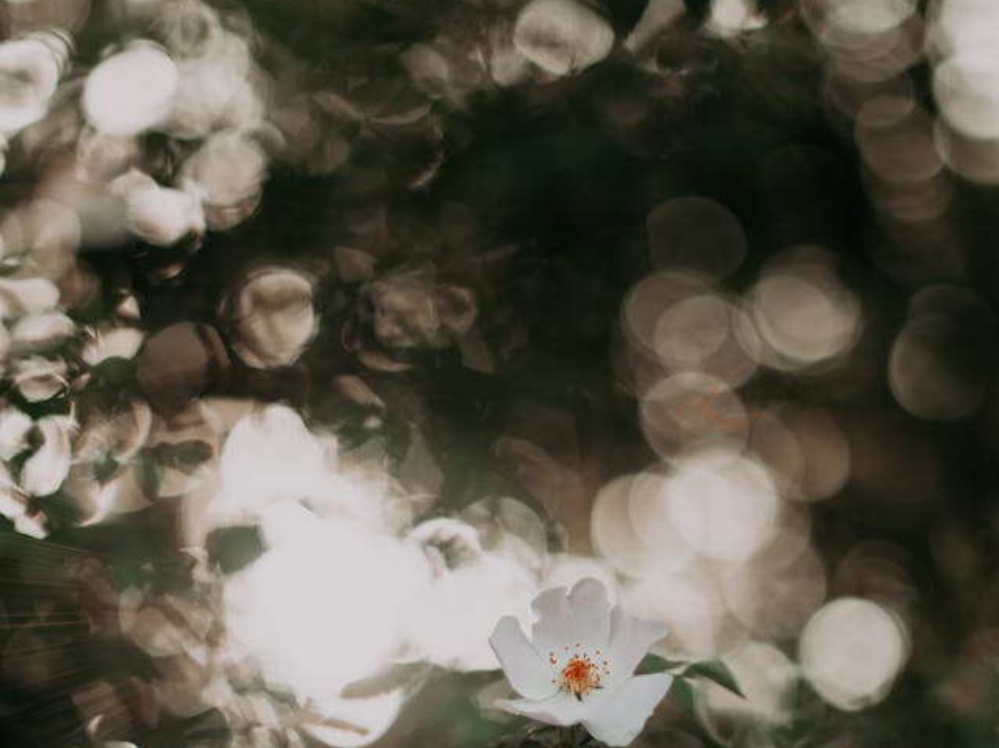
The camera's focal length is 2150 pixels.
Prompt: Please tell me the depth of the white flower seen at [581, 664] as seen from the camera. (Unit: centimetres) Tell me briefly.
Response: I'd say 54.0 cm.

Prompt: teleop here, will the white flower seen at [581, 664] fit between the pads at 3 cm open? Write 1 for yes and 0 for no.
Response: 0

